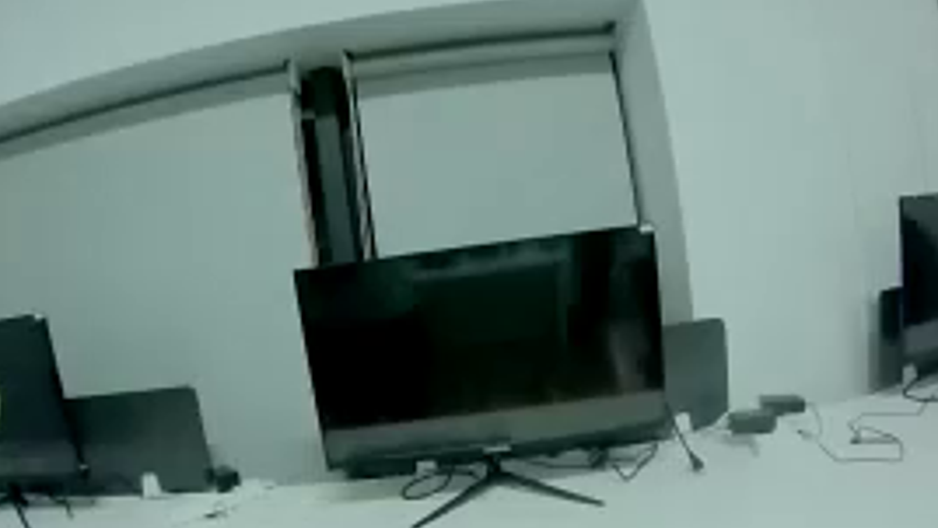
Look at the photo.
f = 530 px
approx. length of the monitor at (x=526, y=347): 23.6 inches
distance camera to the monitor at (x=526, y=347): 34.4 inches
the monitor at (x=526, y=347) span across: 14.5 inches
